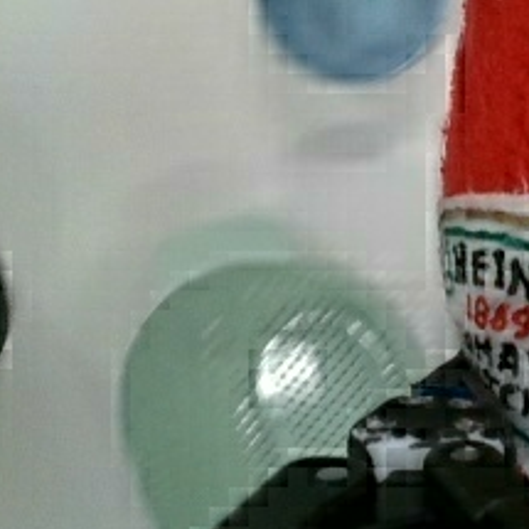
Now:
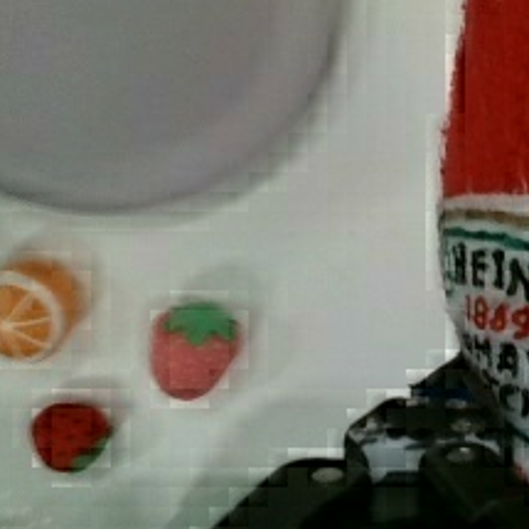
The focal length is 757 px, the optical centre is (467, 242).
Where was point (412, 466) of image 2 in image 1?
moved
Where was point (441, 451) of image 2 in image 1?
on the gripper
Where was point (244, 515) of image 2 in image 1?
on the gripper
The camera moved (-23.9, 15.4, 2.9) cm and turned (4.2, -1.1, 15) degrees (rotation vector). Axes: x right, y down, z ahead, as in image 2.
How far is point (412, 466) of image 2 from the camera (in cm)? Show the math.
Same point in image 1: it moved, so can't triangulate
Depth by eye ≈ 11.1 cm
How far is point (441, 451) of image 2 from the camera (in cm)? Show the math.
Same point in image 1: it moves with the camera, so can't triangulate
Depth by eye ≈ 11.1 cm
